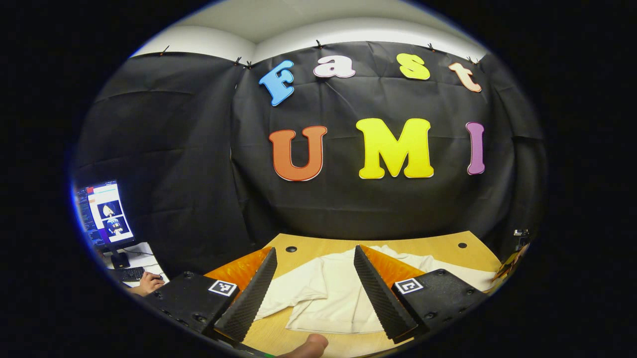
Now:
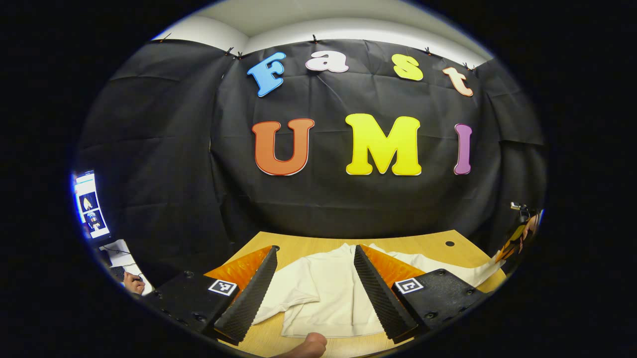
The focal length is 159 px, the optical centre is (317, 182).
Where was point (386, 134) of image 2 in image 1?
[397, 137]
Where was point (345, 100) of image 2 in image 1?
[355, 105]
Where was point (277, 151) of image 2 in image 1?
[293, 158]
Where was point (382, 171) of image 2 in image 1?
[394, 174]
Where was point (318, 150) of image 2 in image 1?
[332, 156]
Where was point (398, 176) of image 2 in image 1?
[410, 179]
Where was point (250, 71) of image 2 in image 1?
[261, 81]
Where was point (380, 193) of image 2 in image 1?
[394, 195]
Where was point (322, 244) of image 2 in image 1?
[337, 245]
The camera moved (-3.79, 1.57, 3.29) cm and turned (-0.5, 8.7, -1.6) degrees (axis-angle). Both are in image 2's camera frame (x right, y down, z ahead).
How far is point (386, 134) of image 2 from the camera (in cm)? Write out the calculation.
Same point in image 1: (397, 137)
Lens distortion: too large to triangulate
Depth ≈ 57.3 cm
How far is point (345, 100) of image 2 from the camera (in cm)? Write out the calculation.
Same point in image 1: (355, 105)
Lens distortion: too large to triangulate
Depth ≈ 58.9 cm
